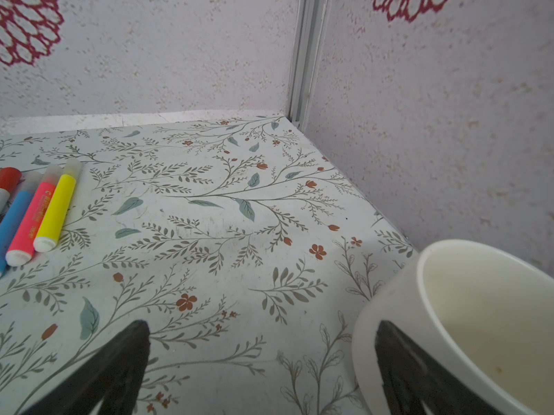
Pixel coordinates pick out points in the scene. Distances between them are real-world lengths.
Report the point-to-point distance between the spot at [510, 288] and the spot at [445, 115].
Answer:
19.4 centimeters
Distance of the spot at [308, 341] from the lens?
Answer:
17.6 centimeters
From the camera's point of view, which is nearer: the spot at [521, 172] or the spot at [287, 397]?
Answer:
The spot at [287, 397]
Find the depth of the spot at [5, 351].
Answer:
14.5 centimeters
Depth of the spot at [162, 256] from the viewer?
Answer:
20.9 centimeters
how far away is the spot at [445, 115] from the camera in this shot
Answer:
26.3 centimeters
